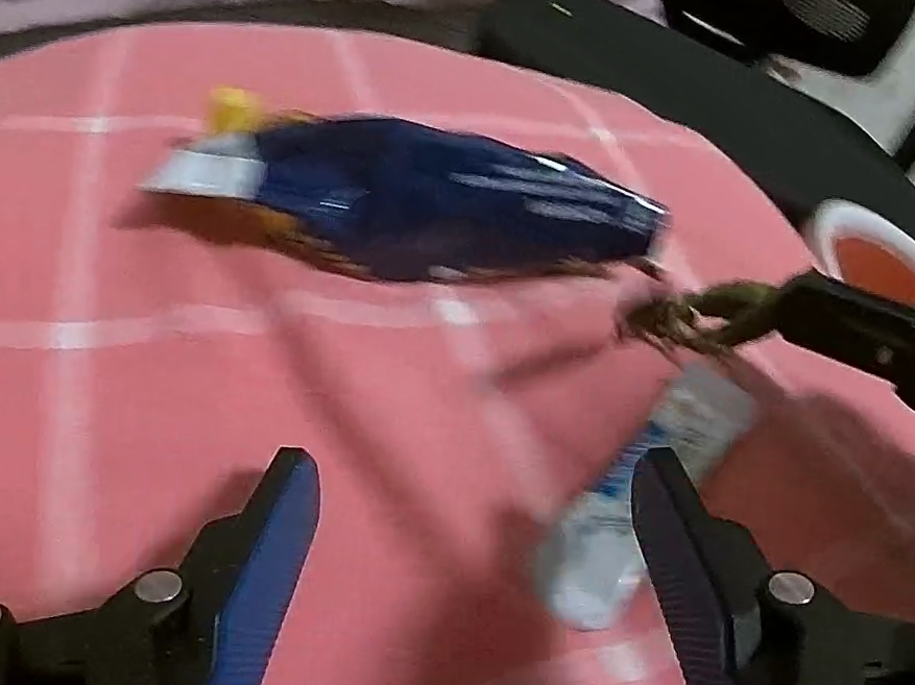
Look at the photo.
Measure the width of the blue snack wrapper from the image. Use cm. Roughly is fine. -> 4 cm.
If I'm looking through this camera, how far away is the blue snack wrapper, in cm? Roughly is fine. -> 17 cm.
